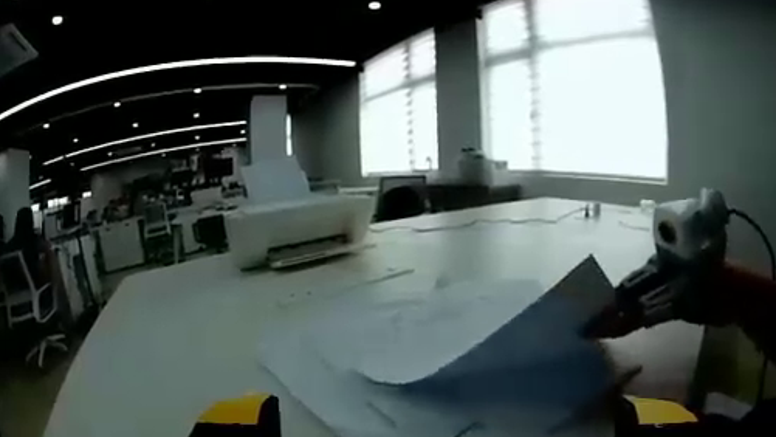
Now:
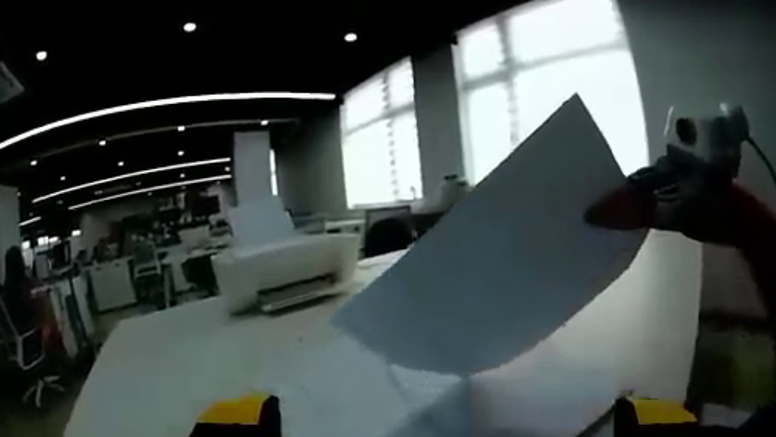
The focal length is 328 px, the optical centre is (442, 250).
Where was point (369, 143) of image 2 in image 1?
[387, 111]
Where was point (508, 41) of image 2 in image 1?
[534, 19]
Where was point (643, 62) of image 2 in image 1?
[669, 53]
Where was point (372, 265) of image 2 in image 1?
[384, 229]
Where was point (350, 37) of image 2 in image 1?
[374, 6]
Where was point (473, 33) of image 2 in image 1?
[498, 9]
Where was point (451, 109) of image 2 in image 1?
[472, 82]
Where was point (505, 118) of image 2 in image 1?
[526, 96]
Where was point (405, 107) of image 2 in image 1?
[425, 78]
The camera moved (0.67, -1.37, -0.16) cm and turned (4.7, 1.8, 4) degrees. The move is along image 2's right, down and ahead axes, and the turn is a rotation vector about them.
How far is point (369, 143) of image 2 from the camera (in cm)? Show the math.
Same point in image 1: (387, 111)
Lens distortion: too large to triangulate
Depth by eye ≈ 416.8 cm
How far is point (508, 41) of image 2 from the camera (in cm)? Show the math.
Same point in image 1: (534, 19)
Lens distortion: too large to triangulate
Depth by eye ≈ 249.0 cm
